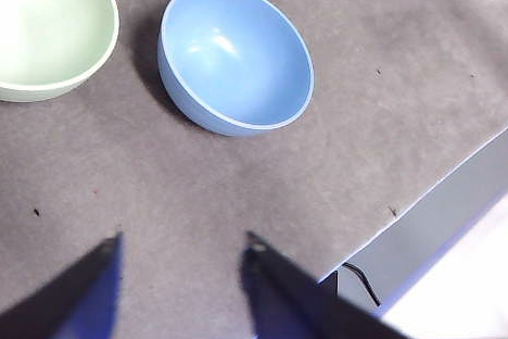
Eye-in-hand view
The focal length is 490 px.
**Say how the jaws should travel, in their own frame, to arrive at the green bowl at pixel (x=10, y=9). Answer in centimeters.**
13.4 cm left, 3.9 cm up, 29.1 cm forward.

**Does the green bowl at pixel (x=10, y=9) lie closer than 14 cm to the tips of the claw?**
No.

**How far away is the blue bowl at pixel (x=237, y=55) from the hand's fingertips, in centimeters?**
35.0 cm.

